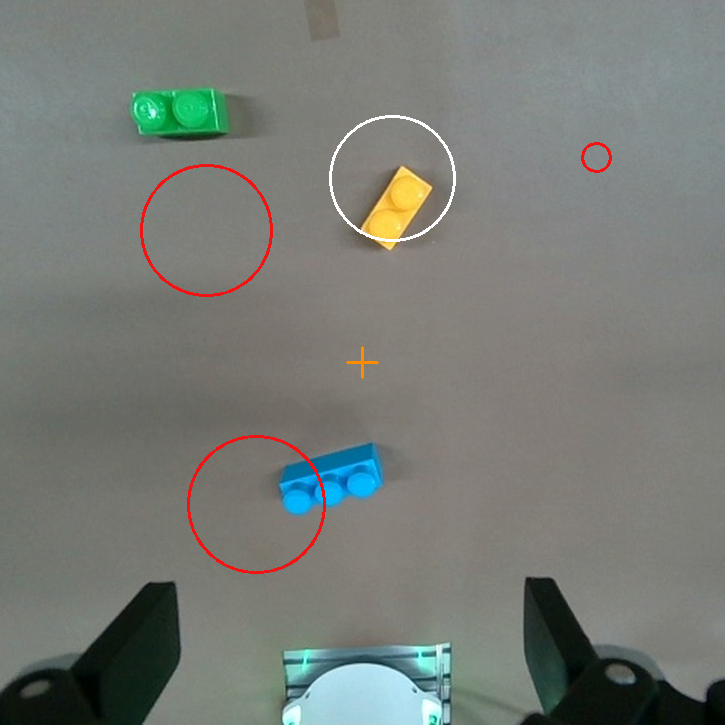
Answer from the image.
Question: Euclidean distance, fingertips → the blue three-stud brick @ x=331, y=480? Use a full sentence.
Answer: Right now, the blue three-stud brick @ x=331, y=480 is 39.0 centimeters from the gripper tips.

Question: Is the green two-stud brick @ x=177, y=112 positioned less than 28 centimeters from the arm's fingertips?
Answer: No

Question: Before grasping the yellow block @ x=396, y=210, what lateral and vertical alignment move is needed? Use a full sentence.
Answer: Lining the jaws up with the yellow block @ x=396, y=210 requires a translation of 1.4 centimeters right and 16.4 centimeters up.

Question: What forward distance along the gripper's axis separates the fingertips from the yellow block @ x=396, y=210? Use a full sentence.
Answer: In the pointing direction, the distance still to close between the jaws and the yellow block @ x=396, y=210 is 33.2 centimeters.

